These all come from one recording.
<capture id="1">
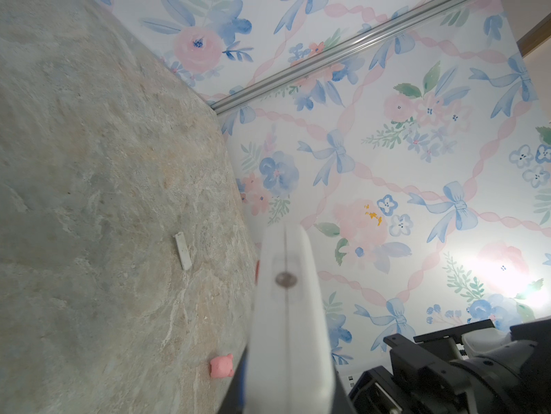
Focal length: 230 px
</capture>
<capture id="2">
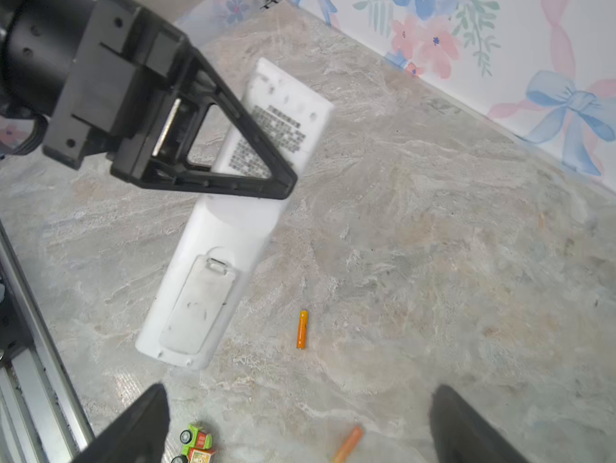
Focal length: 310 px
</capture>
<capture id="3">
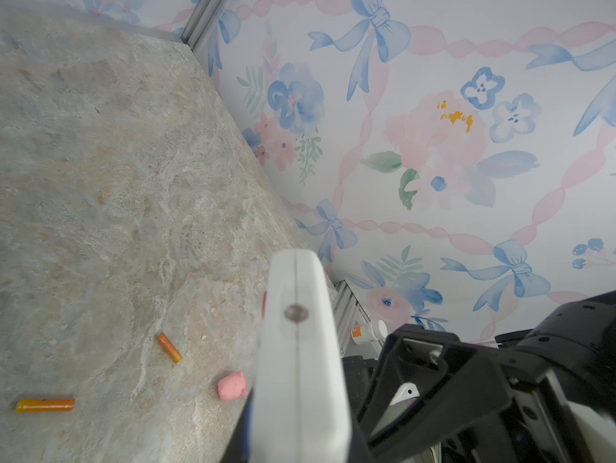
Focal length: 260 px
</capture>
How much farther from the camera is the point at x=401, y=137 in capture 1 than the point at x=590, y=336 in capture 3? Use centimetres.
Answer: 57.4 cm
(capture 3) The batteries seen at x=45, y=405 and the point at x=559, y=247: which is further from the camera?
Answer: the point at x=559, y=247
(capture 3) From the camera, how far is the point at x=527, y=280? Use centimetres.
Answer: approximately 58.1 cm
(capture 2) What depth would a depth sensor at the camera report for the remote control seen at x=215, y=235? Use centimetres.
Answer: approximately 18.0 cm
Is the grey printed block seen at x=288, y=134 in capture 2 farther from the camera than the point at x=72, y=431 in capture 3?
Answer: no
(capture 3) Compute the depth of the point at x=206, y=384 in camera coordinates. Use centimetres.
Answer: approximately 36.1 cm
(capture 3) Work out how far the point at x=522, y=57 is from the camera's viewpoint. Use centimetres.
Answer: approximately 45.3 cm
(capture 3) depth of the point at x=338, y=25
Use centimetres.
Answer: approximately 54.2 cm
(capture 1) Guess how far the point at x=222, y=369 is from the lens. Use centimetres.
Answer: approximately 38.0 cm
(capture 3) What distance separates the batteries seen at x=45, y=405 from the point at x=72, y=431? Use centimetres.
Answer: approximately 3.8 cm
